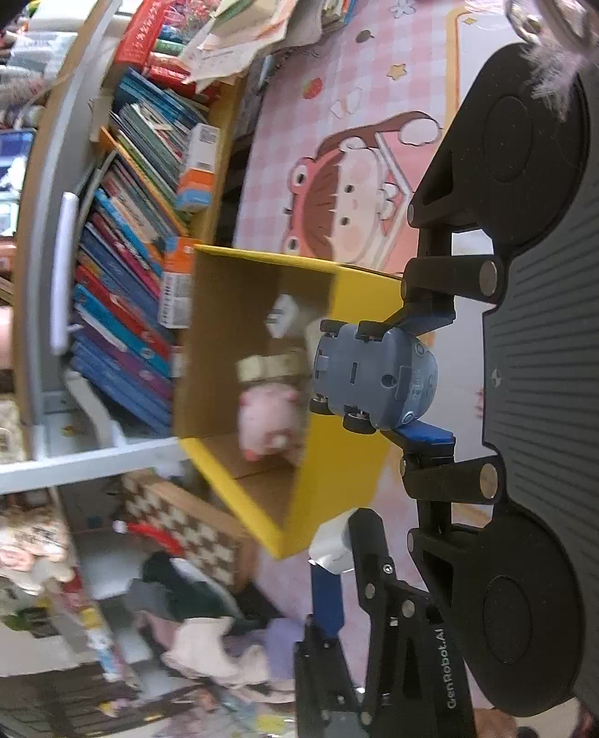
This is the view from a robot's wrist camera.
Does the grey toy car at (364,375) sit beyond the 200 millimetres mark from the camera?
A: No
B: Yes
A

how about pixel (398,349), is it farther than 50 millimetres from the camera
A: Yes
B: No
A

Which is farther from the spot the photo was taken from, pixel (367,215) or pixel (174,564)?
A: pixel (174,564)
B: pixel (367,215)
A

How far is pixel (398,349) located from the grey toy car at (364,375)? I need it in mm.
15 millimetres

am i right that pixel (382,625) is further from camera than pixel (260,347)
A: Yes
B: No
B

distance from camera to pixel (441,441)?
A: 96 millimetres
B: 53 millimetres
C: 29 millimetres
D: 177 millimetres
A

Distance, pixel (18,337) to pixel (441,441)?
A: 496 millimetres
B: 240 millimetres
A

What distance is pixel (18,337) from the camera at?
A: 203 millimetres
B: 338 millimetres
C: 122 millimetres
B

